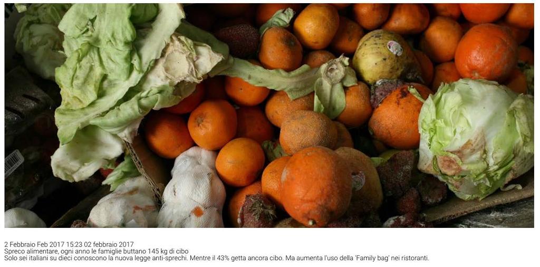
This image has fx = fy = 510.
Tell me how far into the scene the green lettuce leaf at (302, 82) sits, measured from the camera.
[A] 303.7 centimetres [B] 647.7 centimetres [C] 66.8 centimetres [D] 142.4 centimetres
C
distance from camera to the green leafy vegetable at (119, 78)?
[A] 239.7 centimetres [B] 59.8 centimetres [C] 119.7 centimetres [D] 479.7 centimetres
B
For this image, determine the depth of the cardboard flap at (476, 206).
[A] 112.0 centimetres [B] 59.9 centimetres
B
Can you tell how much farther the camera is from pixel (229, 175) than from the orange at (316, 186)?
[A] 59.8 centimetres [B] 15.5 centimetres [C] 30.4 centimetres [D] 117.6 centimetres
B
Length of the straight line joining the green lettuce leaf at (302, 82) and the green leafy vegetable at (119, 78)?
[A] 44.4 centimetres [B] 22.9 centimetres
B
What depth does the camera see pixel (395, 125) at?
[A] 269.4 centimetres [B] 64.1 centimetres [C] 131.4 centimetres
B
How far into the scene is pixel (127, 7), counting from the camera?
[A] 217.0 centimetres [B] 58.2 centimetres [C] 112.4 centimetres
B
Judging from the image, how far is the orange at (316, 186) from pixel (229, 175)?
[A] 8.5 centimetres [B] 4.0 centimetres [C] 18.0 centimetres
C
